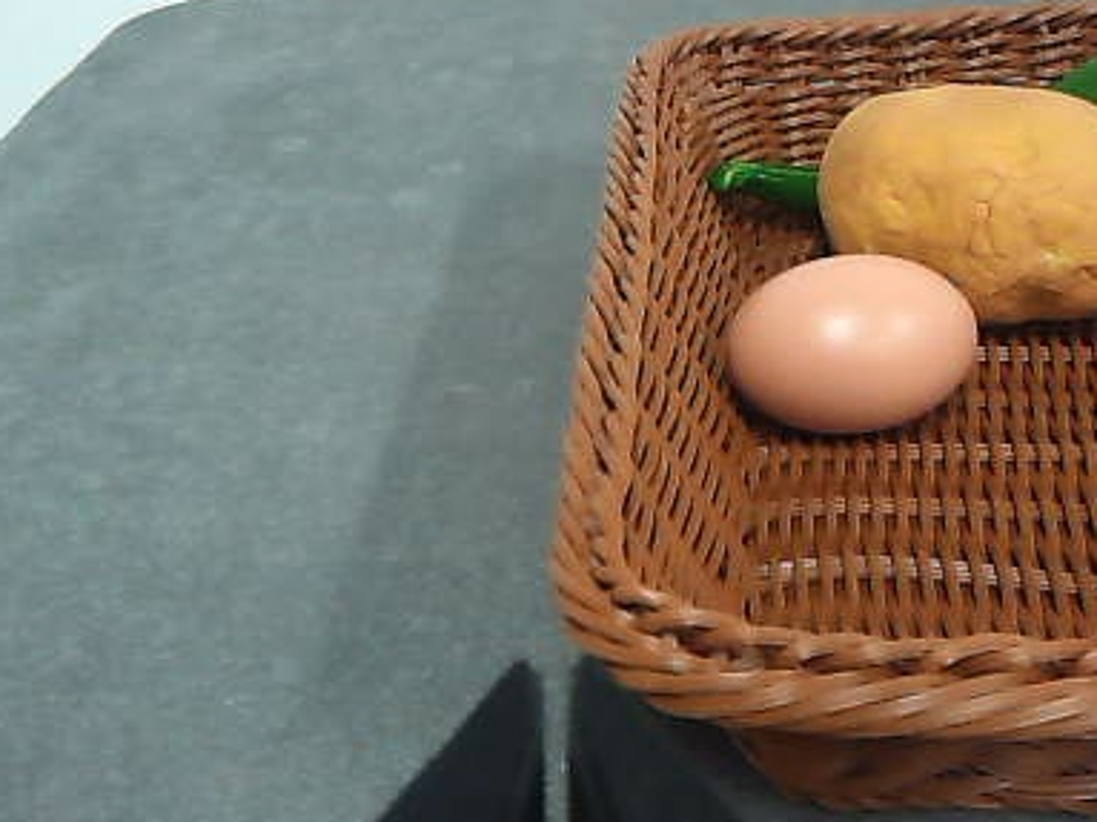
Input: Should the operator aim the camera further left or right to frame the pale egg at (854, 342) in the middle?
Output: Right.
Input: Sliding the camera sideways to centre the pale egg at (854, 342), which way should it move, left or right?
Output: Right.
